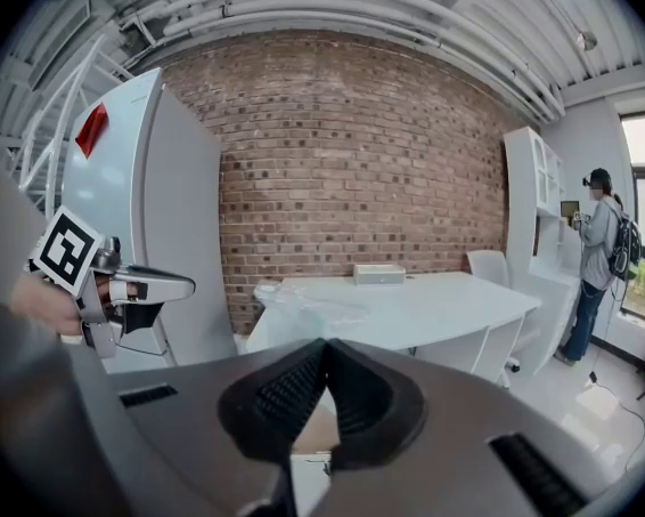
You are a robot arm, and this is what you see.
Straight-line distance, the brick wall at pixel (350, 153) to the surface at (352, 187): 20.0 cm.
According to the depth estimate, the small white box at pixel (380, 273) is 81.0 cm from the camera.
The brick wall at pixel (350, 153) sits 87.0 cm from the camera.
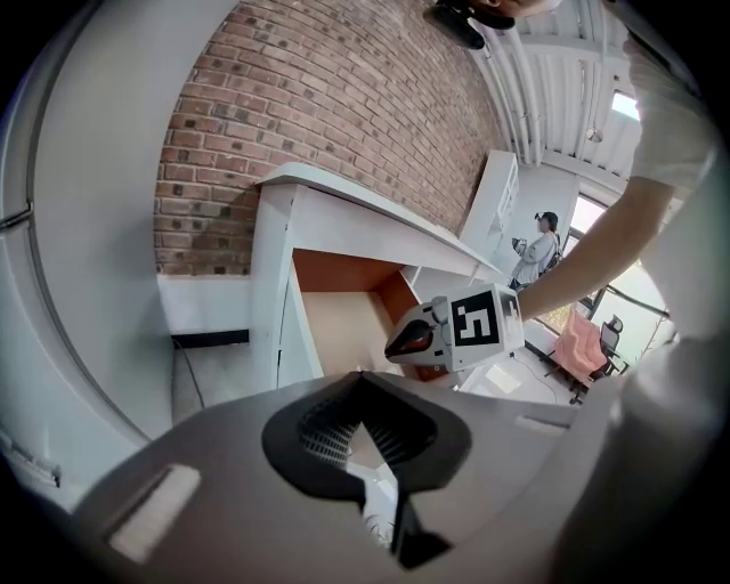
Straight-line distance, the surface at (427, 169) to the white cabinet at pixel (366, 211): 109.9 cm.
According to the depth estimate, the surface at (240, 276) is 65.3 cm from the camera.
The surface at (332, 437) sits 7.5 cm from the camera.
